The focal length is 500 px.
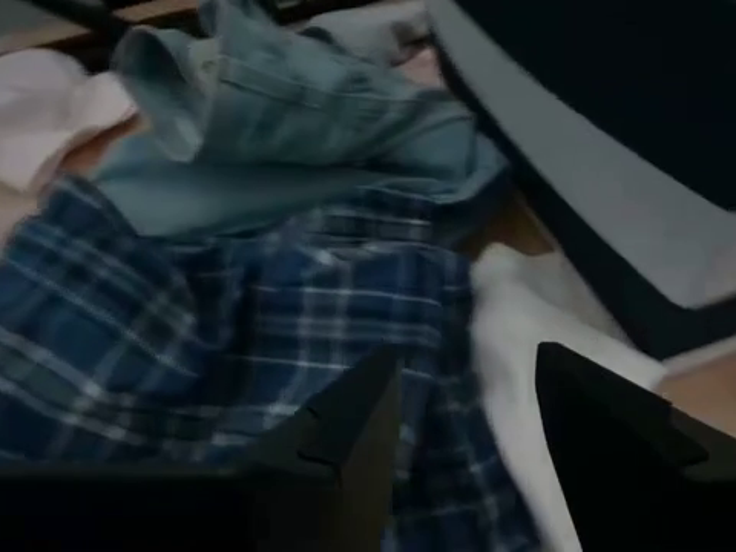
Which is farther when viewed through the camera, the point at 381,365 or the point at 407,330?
the point at 407,330

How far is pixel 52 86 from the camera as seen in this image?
1.947 feet

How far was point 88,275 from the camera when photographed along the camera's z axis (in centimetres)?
24.2

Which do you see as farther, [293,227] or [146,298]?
[293,227]

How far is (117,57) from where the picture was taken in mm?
380

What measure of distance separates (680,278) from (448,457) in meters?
0.13

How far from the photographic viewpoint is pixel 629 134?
17.7 centimetres

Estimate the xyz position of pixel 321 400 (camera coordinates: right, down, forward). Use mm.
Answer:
(-7, 19, 79)

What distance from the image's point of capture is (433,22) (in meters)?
0.37

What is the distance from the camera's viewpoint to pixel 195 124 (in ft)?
1.18

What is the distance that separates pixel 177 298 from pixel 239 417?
0.215 feet

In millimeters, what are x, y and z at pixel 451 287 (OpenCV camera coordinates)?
(44, 6, 260)

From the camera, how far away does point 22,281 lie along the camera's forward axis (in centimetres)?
24.5

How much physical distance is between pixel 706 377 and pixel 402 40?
0.45m

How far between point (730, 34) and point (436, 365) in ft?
0.55

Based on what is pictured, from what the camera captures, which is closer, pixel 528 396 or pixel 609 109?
pixel 609 109

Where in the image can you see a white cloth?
(531, 345)

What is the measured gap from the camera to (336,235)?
0.30 meters
